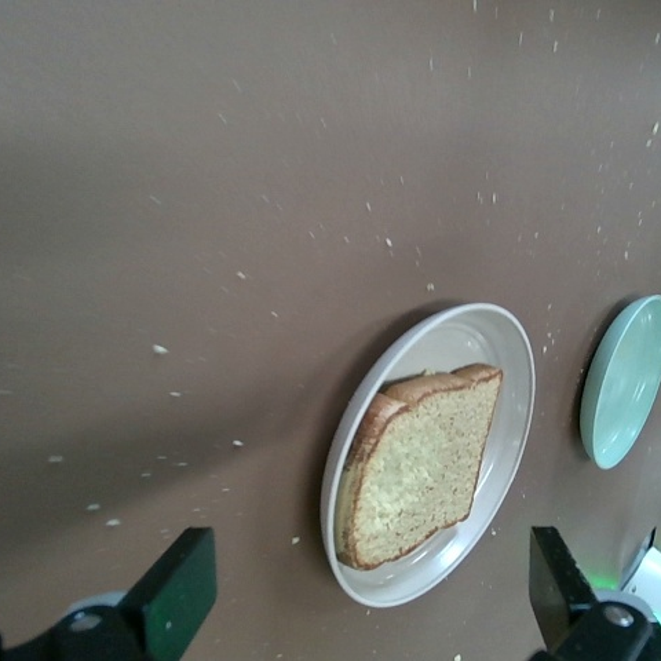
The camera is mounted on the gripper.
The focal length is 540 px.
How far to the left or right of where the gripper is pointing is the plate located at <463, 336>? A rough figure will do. Probably 5 centimetres to the right.
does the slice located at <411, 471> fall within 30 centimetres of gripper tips Yes
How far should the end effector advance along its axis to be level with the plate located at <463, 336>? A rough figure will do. 19 centimetres.
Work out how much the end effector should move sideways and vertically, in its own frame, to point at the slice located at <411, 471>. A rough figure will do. Move 1 centimetre to the right and 3 centimetres down.
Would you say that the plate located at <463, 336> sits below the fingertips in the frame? No.
